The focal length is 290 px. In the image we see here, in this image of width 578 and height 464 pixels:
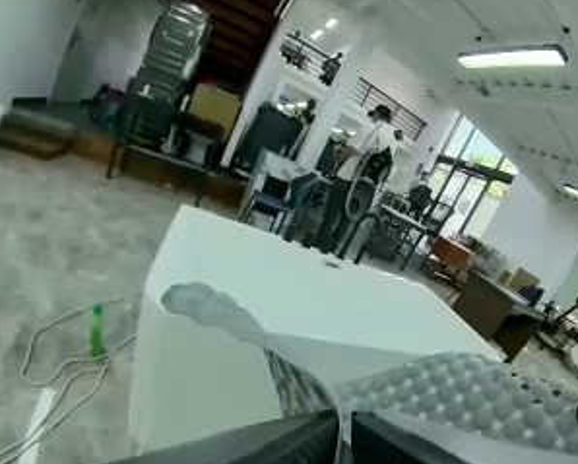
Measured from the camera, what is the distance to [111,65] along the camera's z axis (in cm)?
387.2

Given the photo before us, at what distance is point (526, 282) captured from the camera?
4.570 metres

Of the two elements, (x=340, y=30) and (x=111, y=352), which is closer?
(x=111, y=352)

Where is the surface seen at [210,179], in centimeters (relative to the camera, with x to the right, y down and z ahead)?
(-91.5, -61.2, 343.5)

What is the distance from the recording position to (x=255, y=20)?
12.434ft

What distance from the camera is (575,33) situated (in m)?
1.407

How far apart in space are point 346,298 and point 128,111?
288.3 cm

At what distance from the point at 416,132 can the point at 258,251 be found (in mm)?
4560

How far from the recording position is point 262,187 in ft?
10.302

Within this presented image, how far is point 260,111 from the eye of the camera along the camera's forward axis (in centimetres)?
362.6

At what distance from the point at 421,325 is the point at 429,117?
4.618m

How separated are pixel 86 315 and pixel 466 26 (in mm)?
3760

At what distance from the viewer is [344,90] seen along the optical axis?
11.216ft

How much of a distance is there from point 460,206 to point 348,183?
3203 mm

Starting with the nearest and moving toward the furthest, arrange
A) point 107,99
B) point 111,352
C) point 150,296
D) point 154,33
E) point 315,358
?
point 150,296 < point 315,358 < point 111,352 < point 154,33 < point 107,99

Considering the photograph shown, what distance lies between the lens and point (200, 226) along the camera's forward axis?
1.134 metres

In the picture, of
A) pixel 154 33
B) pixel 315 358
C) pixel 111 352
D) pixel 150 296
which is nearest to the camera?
pixel 150 296

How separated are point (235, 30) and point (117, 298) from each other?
4.133m

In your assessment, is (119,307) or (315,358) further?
(119,307)

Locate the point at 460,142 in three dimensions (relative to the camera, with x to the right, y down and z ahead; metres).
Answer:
(3.016, -1.698, 4.650)

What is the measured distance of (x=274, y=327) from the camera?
0.704m

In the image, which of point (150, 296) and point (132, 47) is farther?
point (132, 47)

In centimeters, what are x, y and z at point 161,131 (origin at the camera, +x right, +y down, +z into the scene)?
(-139.6, -110.7, 313.1)
